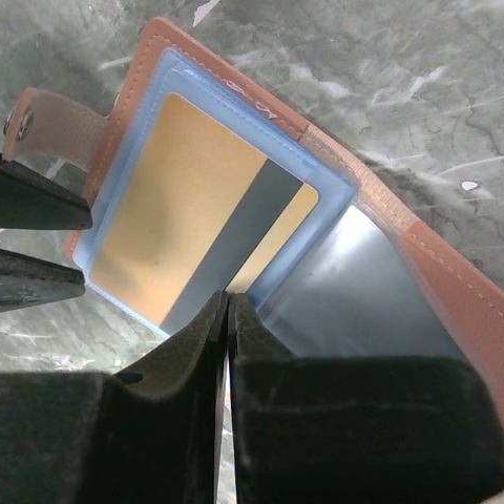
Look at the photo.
width of the thin credit card near x=209, y=209 in scene ... 0.053 metres.
